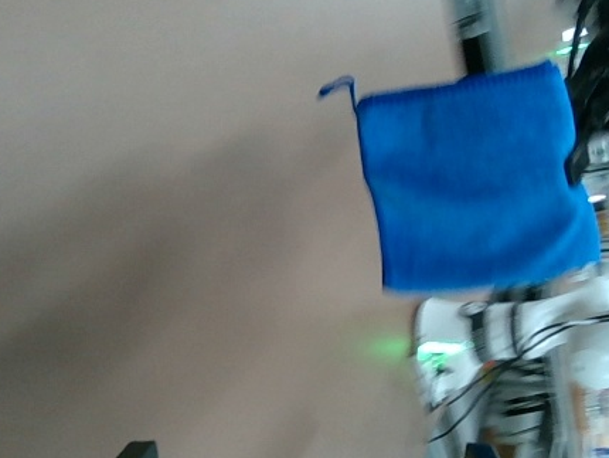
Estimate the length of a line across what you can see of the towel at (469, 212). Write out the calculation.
Real span ≈ 14.2 cm
Endpoints: (442, 86), (486, 286)
Apparent span = √((486 − 442)² + (286 − 86)²) = 205 px
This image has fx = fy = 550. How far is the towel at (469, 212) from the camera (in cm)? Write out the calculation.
Depth = focal length × real span / apparent span = 550 × 14.2 / 205 = 38.1 cm
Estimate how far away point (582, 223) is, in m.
0.369
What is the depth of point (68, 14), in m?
0.497
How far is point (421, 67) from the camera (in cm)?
126.1
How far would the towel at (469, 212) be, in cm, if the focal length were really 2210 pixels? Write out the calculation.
Depth = focal length × real span / apparent span = 2210 × 14.2 / 205 = 153.1 cm
